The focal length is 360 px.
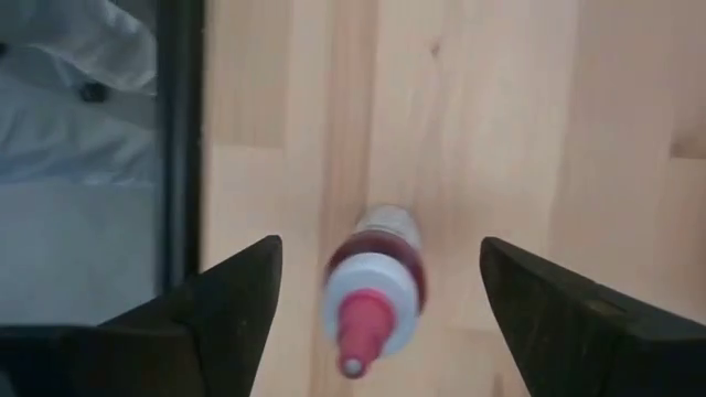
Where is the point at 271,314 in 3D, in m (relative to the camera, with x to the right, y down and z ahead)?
(-0.021, 0.031, 0.095)

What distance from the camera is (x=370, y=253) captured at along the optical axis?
0.10 m

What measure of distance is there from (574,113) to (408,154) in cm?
8.0

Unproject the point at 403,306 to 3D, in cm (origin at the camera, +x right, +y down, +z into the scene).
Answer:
(1.4, 2.9, 9.5)

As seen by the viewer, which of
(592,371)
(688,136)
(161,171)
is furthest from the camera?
(161,171)

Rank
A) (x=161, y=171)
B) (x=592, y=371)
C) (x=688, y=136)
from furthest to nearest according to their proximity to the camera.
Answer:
(x=161, y=171), (x=688, y=136), (x=592, y=371)

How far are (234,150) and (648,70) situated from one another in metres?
0.21

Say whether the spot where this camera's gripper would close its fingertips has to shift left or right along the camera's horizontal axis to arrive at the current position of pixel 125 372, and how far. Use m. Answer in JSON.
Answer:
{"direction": "left", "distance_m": 0.037}

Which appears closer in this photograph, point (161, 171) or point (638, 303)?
point (638, 303)

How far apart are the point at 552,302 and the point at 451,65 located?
5.25 inches

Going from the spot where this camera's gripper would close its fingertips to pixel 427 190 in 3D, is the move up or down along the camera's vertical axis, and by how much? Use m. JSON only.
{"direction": "up", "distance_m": 0.022}

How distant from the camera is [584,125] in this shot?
0.17 metres

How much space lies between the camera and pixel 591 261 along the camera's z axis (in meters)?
0.18

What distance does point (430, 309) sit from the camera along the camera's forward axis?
192 mm

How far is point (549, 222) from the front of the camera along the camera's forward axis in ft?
0.58

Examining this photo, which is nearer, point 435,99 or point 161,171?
point 435,99

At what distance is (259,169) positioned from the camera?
0.20 metres

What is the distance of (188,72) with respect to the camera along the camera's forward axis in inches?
7.67

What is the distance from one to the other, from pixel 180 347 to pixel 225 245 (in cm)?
16.2

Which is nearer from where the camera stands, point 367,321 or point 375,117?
point 367,321

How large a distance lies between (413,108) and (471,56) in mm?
37

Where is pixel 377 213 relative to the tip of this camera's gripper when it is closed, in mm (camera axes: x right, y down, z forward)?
(2, -11, 69)

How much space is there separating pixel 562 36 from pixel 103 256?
0.97 meters

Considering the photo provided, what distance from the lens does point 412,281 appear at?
10.2 centimetres

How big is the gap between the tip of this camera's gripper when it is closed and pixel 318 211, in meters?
0.09

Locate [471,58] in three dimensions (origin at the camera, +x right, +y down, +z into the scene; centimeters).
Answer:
(5.8, -6.7, 17.5)

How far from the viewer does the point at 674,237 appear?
0.17m
